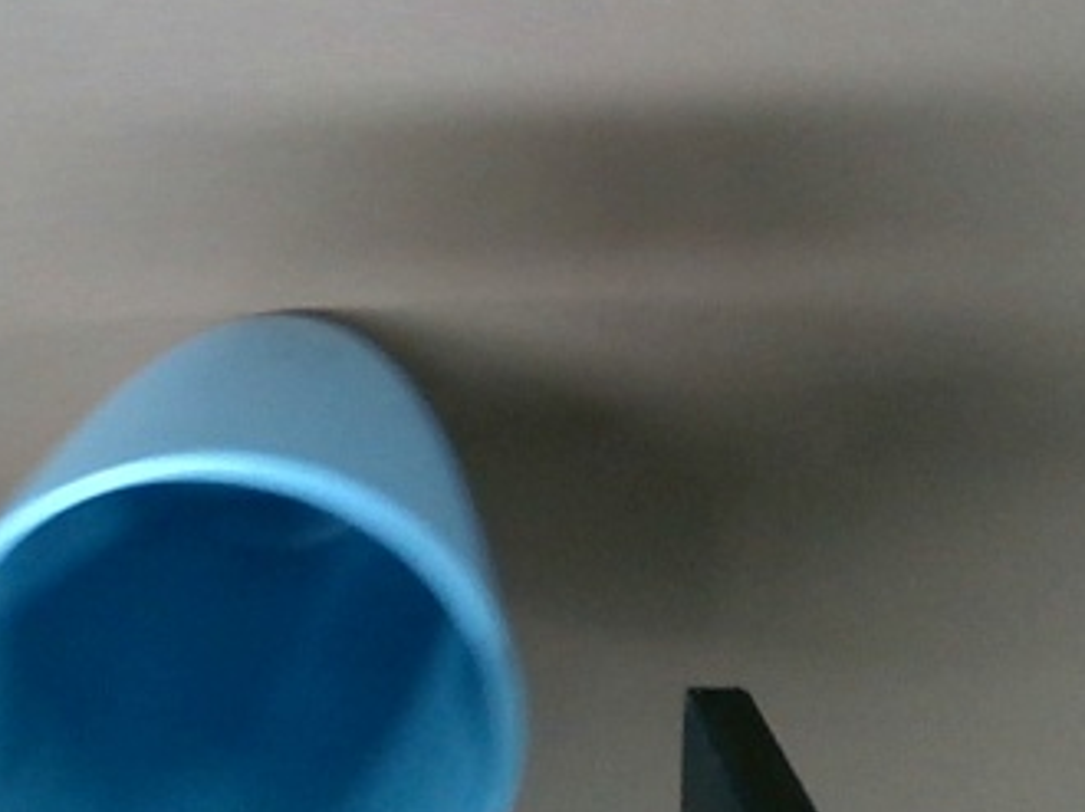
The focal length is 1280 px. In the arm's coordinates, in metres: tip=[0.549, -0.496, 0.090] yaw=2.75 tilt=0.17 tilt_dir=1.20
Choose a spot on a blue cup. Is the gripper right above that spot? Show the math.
Blue cup: pixel (218, 672)
Where the gripper would land: (336, 431)
Offset right in the picture ≈ -0.021 m
Offset up in the picture ≈ -0.029 m
Picture right, in the arm's axes = (cos(yaw), sin(yaw)) = (cos(2.75), sin(2.75)) = (-0.924, 0.382)
Picture up, in the arm's axes = (-sin(yaw), cos(yaw)) = (-0.382, -0.924)
Move = offset right × picture right + offset up × picture up = -0.021 × (-0.924, 0.382) + (-0.029) × (-0.382, -0.924) = (0.030, 0.019) m
New position = tip + move = (0.549, -0.496) + (0.030, 0.019) = (0.579, -0.477) m
Distance to move = √(0.030² + 0.019²) = 0.036 m
Lined up (within 0.02 m)? 0.036 ≥ 0.02, so no
